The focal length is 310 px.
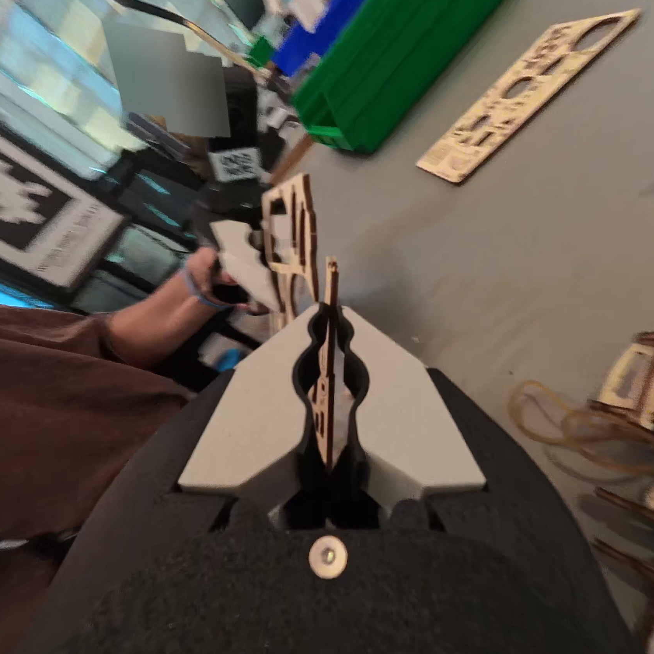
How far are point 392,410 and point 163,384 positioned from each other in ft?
1.198

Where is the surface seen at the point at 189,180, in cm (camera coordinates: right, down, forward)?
(-65.4, -69.3, 155.4)

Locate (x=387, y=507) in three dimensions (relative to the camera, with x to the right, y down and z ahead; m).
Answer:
(0.014, 0.043, 0.071)

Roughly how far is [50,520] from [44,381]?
125 mm

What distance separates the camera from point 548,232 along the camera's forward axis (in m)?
0.207

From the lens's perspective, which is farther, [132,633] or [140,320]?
[140,320]

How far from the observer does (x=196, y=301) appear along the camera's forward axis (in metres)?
0.398

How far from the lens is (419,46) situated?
0.411 m

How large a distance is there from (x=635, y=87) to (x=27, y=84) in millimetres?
5991

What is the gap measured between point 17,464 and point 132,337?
0.185m

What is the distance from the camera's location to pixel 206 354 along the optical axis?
2148 millimetres

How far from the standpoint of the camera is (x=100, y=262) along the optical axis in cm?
60.4

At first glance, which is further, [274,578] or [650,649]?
[650,649]

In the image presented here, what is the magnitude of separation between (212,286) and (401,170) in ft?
0.877

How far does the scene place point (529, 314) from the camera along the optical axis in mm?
188

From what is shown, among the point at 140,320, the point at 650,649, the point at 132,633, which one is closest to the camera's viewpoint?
the point at 132,633

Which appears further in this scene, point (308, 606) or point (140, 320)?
point (140, 320)

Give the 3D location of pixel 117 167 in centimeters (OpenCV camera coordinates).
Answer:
(-86.7, -65.6, 136.3)

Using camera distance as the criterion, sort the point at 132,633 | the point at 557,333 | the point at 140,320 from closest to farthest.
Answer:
the point at 132,633 → the point at 557,333 → the point at 140,320

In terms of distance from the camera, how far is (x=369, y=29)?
1.802 feet

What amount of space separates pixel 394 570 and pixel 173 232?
1.387 meters

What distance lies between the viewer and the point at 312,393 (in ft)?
0.527

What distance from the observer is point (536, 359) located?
0.566 feet
